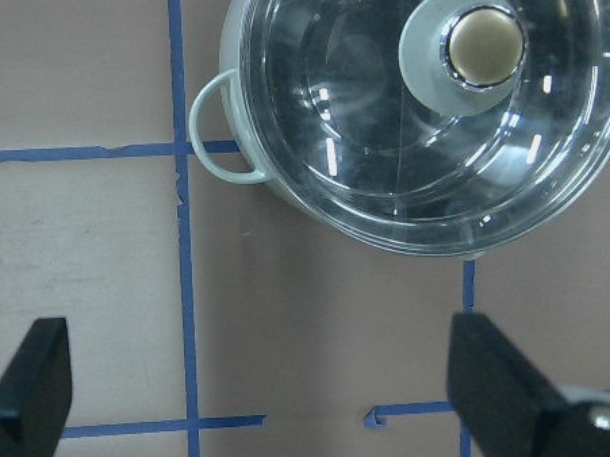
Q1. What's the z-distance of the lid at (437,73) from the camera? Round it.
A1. The camera is 0.33 m from the lid at (437,73).

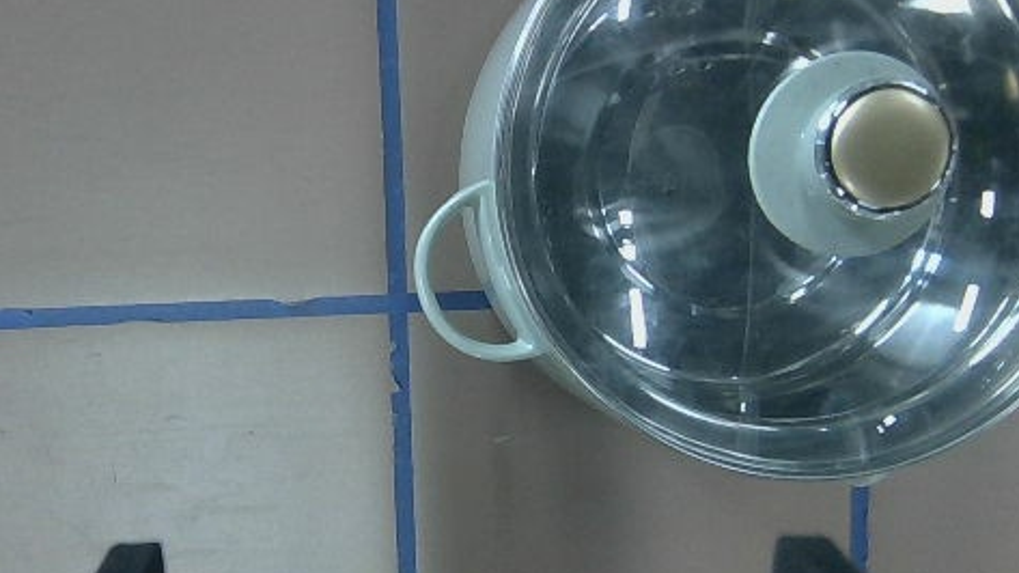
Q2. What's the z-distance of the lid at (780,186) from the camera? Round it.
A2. The camera is 0.34 m from the lid at (780,186).

